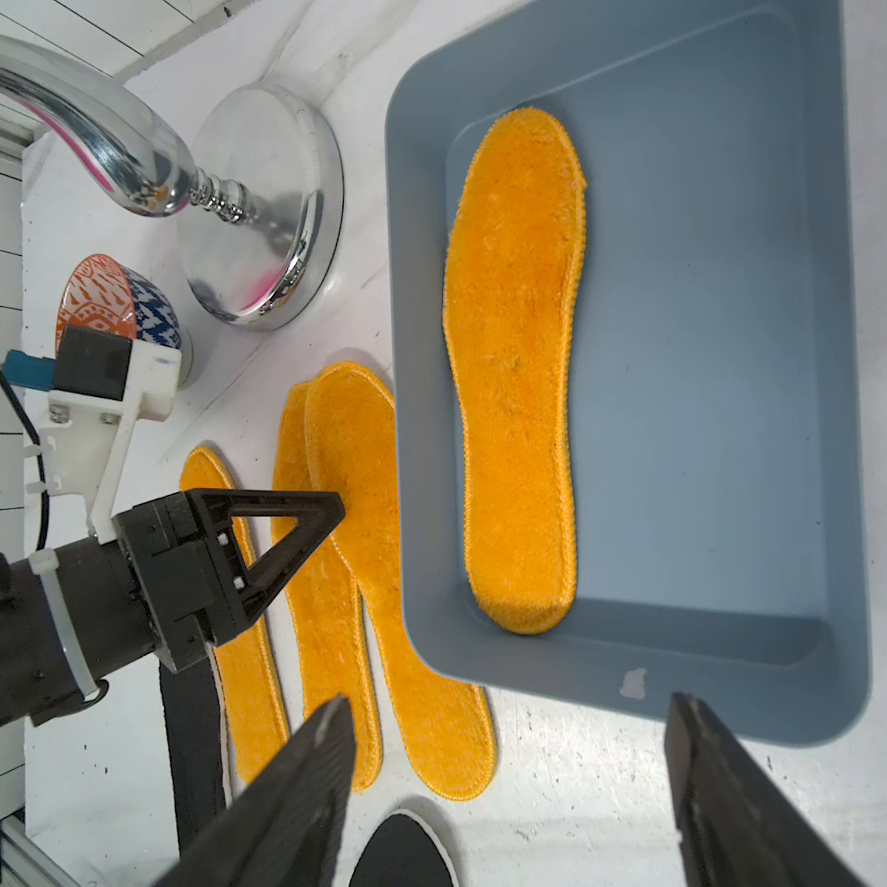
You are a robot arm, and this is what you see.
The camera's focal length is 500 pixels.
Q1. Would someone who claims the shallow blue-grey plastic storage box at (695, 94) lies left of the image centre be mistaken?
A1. yes

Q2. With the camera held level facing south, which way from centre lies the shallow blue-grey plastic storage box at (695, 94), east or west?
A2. west

